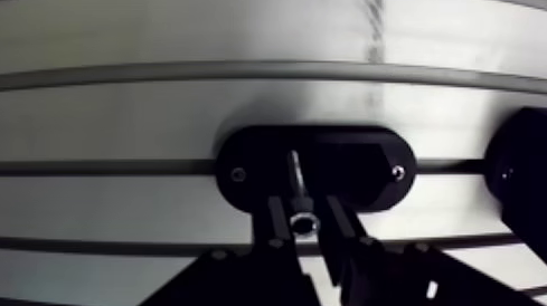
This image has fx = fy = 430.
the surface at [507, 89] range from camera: 22.1cm
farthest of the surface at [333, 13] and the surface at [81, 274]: the surface at [81, 274]
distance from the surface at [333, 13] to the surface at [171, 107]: 9.2cm
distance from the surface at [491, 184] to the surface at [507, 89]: 5.5cm
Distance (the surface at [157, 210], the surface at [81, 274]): 6.9cm
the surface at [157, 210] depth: 22.4cm
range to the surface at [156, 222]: 22.7cm
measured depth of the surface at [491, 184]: 22.6cm
